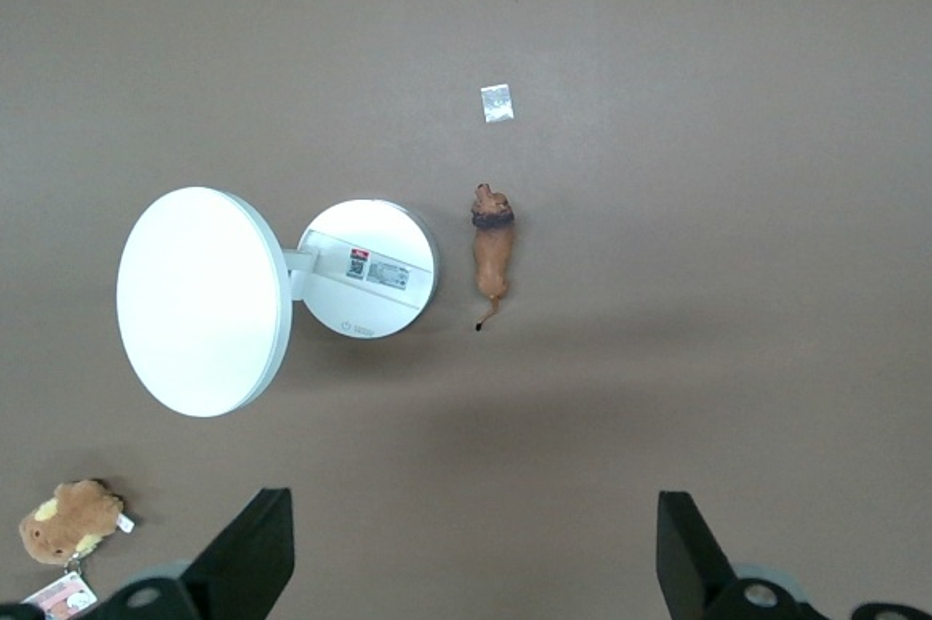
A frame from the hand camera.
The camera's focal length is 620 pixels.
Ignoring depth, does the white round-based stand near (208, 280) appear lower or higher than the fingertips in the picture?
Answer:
In the picture, the white round-based stand near (208, 280) appears higher than the fingertips.
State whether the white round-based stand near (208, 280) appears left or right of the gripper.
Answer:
Left, judging by the image.
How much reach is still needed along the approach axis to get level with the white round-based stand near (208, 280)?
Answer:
I'd say 0.146 m.
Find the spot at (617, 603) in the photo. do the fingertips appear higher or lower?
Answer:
The fingertips are higher in the photo.
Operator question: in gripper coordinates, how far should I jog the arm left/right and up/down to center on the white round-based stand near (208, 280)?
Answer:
Go 0.143 m to the left and 0.045 m up.
